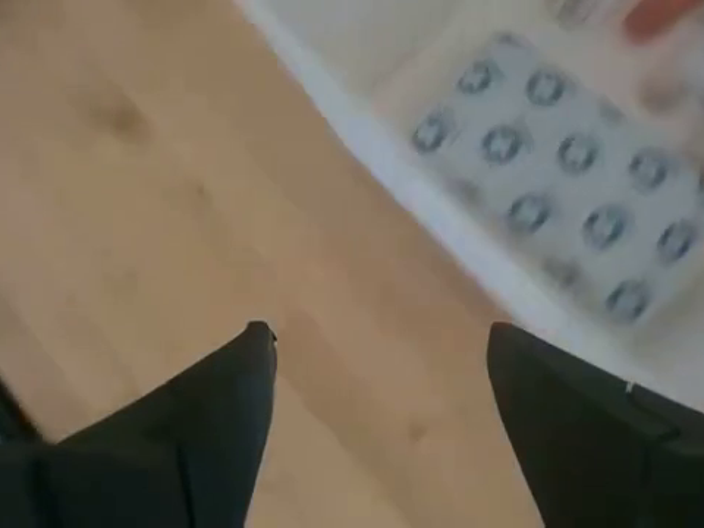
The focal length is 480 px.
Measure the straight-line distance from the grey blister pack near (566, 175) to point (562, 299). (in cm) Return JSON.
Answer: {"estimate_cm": 8.0}
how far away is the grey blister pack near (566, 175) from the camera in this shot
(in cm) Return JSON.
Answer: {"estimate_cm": 30.4}
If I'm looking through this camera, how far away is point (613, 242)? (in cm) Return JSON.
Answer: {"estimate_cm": 29.9}
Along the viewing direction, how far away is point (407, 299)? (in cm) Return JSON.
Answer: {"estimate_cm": 35.6}
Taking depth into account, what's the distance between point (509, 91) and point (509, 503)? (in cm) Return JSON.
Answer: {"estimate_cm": 28.7}
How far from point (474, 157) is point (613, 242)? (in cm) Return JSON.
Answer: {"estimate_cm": 10.2}
